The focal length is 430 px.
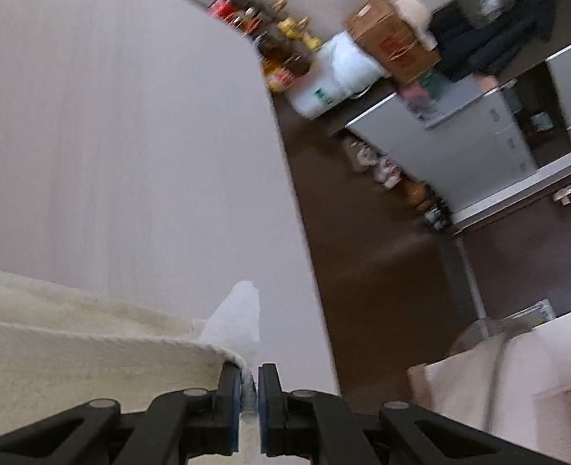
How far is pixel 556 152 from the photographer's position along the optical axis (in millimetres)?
2749

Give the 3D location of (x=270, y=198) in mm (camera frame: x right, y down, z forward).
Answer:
(-12, -27, 343)

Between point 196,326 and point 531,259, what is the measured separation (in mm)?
3305

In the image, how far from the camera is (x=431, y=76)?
2073mm

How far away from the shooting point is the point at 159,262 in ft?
0.751

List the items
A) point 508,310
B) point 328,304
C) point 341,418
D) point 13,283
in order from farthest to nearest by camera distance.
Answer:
point 508,310
point 328,304
point 13,283
point 341,418

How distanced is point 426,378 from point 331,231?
78.8cm

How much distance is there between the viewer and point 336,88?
77.94 inches

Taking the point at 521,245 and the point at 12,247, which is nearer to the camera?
the point at 12,247

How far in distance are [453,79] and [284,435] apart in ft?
7.857

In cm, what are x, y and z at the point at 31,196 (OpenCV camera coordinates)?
(-12.4, -2.0, 18.3)

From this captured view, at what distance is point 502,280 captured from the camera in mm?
2992

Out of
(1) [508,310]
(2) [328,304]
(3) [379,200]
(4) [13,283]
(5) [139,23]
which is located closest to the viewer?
(4) [13,283]

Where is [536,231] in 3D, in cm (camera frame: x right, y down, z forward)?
(197.2, -5.7, 291.8)

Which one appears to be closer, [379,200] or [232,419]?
[232,419]

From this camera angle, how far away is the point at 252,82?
414mm

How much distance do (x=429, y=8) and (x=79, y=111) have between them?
219.3 centimetres

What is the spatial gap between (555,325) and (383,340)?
0.757 m

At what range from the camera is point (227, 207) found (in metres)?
0.296

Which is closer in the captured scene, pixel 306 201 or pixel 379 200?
pixel 306 201

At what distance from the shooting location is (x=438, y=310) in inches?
95.53

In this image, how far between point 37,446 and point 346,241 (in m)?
1.867

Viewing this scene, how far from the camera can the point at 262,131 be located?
38.0 cm
